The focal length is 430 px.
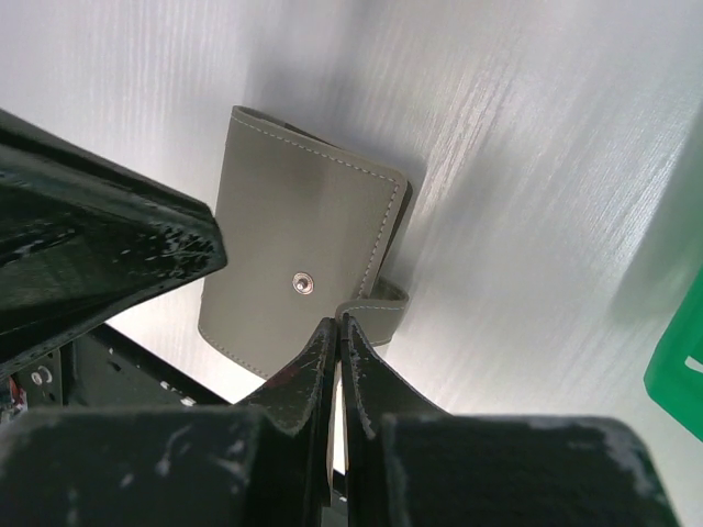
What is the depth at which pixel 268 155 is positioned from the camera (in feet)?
0.535

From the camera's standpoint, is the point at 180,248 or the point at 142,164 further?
the point at 142,164

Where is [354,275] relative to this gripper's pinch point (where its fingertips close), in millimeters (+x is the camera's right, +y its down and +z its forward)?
(5, -17, 12)

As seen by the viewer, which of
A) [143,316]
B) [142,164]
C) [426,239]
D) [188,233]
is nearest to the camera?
[188,233]

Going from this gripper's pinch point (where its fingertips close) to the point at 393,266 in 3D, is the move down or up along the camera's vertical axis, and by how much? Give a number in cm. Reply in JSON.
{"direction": "up", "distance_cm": 2.1}

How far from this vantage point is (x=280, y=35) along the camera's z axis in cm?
16.0

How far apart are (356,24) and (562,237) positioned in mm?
101

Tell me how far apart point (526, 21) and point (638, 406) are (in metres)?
0.134

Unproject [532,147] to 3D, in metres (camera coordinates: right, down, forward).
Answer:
(0.058, -0.039, 0.138)

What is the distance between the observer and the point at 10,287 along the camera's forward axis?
0.095 metres

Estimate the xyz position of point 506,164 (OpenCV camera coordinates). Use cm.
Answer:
(5.2, -3.4, 14.3)

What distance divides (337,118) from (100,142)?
133mm

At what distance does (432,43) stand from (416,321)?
0.102m

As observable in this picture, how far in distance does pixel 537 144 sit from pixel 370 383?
0.097 meters

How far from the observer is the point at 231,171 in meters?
0.171

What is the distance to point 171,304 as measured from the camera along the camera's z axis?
0.769 feet

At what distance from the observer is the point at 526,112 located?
135 mm

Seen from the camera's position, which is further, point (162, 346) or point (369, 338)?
point (162, 346)

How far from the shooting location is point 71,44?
0.202 metres

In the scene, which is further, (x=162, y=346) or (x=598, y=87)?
(x=162, y=346)

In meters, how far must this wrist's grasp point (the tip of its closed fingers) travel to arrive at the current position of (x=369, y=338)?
0.026

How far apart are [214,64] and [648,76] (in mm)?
153

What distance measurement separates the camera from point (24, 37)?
0.213 metres

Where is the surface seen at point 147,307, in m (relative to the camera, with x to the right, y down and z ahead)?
(-0.116, 0.023, 0.244)

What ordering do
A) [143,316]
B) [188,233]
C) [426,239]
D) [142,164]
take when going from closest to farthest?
[188,233] → [426,239] → [142,164] → [143,316]

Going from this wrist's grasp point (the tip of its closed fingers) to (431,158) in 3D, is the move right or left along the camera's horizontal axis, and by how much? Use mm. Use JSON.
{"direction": "right", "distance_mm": 32}

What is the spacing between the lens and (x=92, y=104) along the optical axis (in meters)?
0.209
